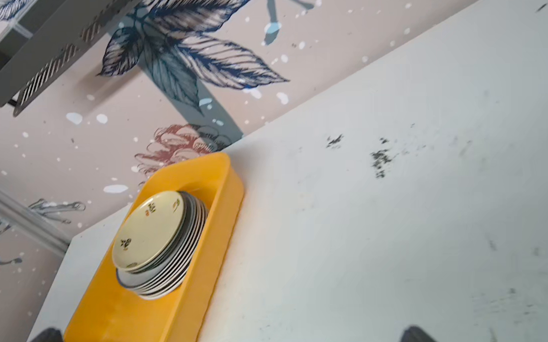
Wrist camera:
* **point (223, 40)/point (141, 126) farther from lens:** Point (141, 126).
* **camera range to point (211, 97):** 0.675 m.
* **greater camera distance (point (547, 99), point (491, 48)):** Point (491, 48).
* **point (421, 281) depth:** 0.365 m.
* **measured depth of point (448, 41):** 0.549 m.
